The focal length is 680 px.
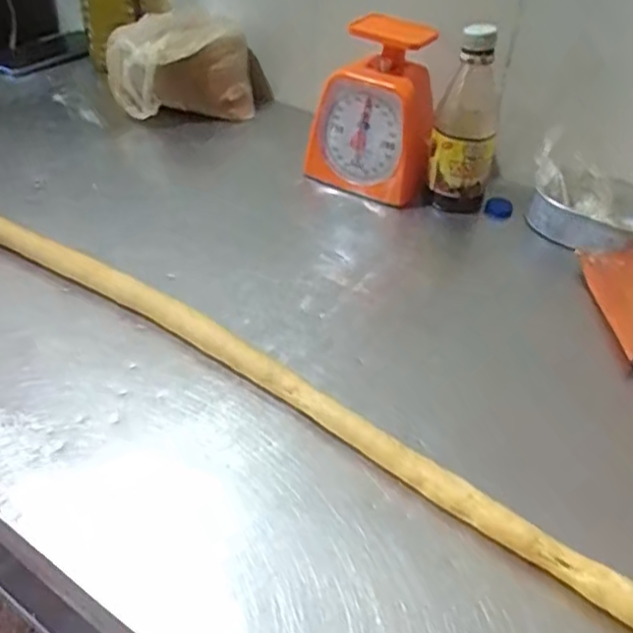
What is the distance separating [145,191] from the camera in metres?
0.79

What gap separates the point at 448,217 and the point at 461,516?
37.4cm

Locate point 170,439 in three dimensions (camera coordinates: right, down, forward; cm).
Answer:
(-9.9, 8.4, 46.1)

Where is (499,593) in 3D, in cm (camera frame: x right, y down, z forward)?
(10.4, 15.8, 38.6)

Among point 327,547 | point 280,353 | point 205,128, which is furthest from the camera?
point 205,128

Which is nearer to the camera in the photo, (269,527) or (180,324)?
(269,527)

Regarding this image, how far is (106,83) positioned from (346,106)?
344 millimetres

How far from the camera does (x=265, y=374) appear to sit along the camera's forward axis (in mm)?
491

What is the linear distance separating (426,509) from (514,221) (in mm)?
376

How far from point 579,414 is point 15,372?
17.45 inches

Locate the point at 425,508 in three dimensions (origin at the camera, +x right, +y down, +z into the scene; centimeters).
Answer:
(6.9, 12.1, 42.8)

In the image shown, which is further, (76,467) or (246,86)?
(246,86)

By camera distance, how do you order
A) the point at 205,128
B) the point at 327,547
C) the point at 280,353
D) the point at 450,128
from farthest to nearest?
the point at 205,128
the point at 450,128
the point at 280,353
the point at 327,547

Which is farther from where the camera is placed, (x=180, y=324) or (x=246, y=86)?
(x=246, y=86)

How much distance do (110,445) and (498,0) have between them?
0.53m

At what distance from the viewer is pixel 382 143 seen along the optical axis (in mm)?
699

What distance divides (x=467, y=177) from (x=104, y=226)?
0.42 metres

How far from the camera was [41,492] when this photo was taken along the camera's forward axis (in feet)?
1.40

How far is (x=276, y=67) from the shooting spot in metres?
0.87

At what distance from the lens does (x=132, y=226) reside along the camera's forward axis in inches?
32.37

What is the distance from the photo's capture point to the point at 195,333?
1.765 feet

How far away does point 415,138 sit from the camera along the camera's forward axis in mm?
681

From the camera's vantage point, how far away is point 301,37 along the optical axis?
2.815 feet
